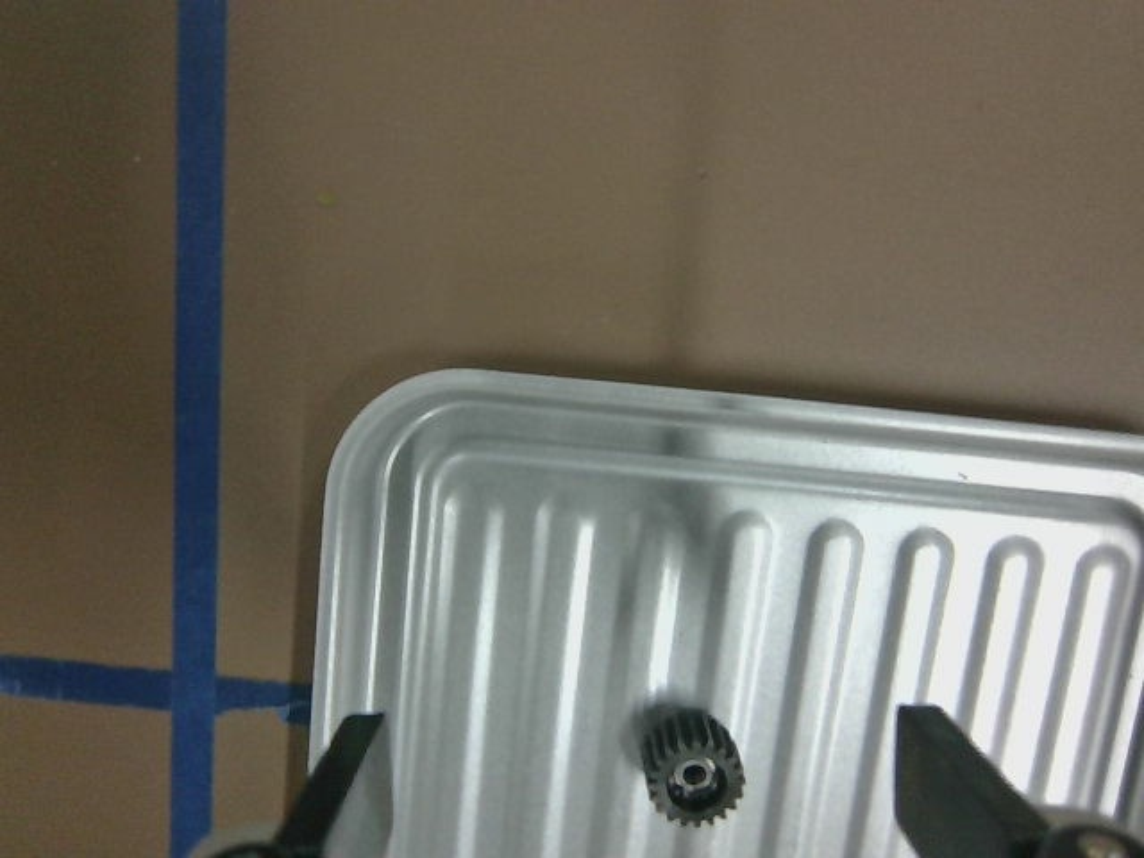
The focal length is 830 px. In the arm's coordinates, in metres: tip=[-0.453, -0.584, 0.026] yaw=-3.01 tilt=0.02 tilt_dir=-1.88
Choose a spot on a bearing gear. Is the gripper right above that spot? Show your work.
Bearing gear: pixel (692, 767)
Spot straight below the gripper: (626, 669)
Error right in the picture ≈ 0.014 m
Error up in the picture ≈ -0.021 m
Picture right, in the arm's axes = (cos(yaw), sin(yaw)) = (cos(-3.01), sin(-3.01)) = (-0.991, -0.131)
Picture up, in the arm's axes = (-sin(yaw), cos(yaw)) = (0.131, -0.991)
Move = error right · picture right + error up · picture up = 0.014 · (-0.991, -0.131) + (-0.021) · (0.131, -0.991) = (-0.017, 0.019) m
New position = tip + move = (-0.453, -0.584) + (-0.017, 0.019) = (-0.470, -0.565) m
Length of the move = √((-0.017)² + 0.019²) = 0.025 m
Lined up (within 0.02 m)? 0.025 ≥ 0.02, so no
